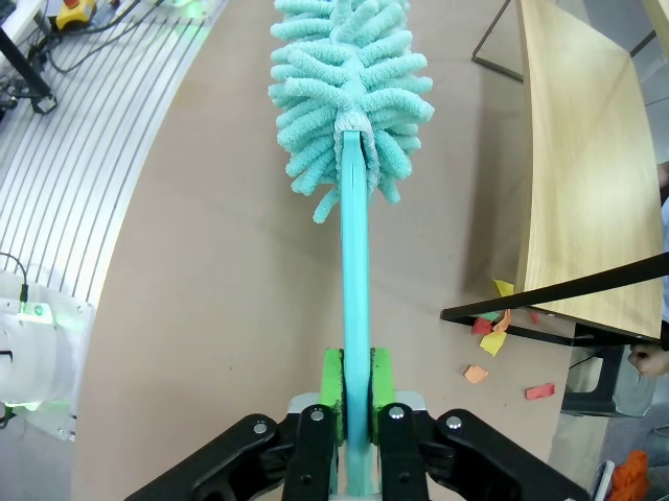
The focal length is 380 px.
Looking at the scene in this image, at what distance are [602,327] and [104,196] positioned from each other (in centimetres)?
70.1

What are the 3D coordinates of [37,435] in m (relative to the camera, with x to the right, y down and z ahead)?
(-0.511, 0.304, 0.450)

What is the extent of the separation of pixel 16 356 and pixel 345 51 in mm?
522

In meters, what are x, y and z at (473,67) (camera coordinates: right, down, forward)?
(0.214, -0.296, 0.499)

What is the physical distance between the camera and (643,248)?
28.8cm

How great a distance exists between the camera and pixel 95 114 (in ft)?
1.860

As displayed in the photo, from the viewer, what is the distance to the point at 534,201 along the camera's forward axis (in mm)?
280

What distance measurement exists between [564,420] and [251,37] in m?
1.599

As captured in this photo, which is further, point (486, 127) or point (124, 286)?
point (486, 127)

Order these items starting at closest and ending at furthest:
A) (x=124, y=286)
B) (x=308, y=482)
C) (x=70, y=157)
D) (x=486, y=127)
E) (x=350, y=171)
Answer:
(x=308, y=482) → (x=350, y=171) → (x=124, y=286) → (x=486, y=127) → (x=70, y=157)

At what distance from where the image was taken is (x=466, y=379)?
16.05 inches

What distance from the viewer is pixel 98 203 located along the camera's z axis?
21.26 inches

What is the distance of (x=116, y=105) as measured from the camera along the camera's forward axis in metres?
0.575

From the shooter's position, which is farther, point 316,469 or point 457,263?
point 457,263

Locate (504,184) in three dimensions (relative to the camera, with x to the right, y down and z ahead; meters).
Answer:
(0.229, -0.101, 0.464)

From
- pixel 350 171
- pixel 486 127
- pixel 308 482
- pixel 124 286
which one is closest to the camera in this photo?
pixel 308 482

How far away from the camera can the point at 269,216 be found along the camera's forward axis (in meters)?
0.422

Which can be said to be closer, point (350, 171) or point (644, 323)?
point (350, 171)

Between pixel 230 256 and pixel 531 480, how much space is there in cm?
37.9

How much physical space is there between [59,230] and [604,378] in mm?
1459

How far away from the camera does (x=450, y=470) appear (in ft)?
0.312

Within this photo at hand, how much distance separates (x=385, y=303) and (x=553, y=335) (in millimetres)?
234

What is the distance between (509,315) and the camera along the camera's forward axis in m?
0.423
